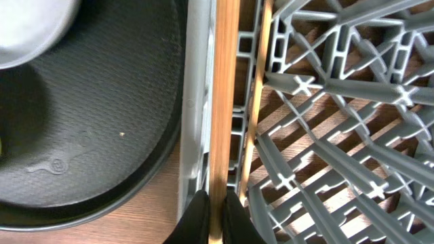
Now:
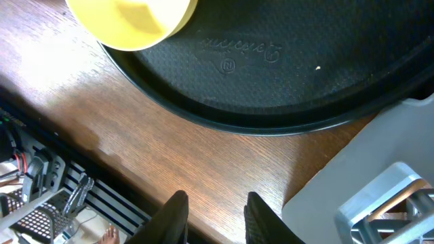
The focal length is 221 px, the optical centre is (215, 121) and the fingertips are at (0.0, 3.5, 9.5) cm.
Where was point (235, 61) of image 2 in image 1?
[61, 160]
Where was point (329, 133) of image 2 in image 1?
[161, 174]
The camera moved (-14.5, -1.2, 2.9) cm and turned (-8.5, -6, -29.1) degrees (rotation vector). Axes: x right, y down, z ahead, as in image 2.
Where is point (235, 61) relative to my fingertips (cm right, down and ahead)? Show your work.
In image 1: (61, 160)
Lens distortion: small
With the camera's turn undone = (61, 160) rotated by (8.5, 6, 29.1) degrees = (99, 57)
Disparity in x = 99 − 235 = -136 px
Pixels from centre = 99 − 215 = -116 px
Depth = (focal length × move right − pixels from centre × move ahead) / disparity = (221 × (-14.5) − (-116) × 2.9) / (-136) = (-3204.5 − (-336.4)) / (-136) = -2868.1 / (-136) = 21.1 cm
Right of the camera = (x − centre x) × depth / focal length = (235 − 215) × 21.1 / 221 = 1.9 cm
Down from the camera = (y − centre y) × depth / focal length = (61 − 121) × 21.1 / 221 = -5.7 cm
Offset = (right, down, depth) − fingertips = (1.9, -5.7, 21.1) − (0.0, 3.5, 9.5) = (1.9, -9.2, 11.6) cm
Between the fingers? no
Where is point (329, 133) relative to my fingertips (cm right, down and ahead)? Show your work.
In image 1: (161, 174)
Lens distortion: small
With the camera's turn undone = (161, 174) rotated by (8.5, 6, 29.1) degrees = (175, 115)
Disparity in x = 175 − 329 = -154 px
Pixels from centre = 175 − 215 = -40 px
Depth = (focal length × move right − pixels from centre × move ahead) / disparity = (221 × (-14.5) − (-40) × 2.9) / (-154) = (-3204.5 − (-116)) / (-154) = -3088.5 / (-154) = 20.1 cm
Right of the camera = (x − centre x) × depth / focal length = (329 − 215) × 20.1 / 221 = 10.4 cm
Down from the camera = (y − centre y) × depth / focal length = (133 − 121) × 20.1 / 221 = 1.1 cm
Offset = (right, down, depth) − fingertips = (10.4, 1.1, 20.1) − (0.0, 3.5, 9.5) = (10.4, -2.4, 10.6) cm
Between the fingers? no
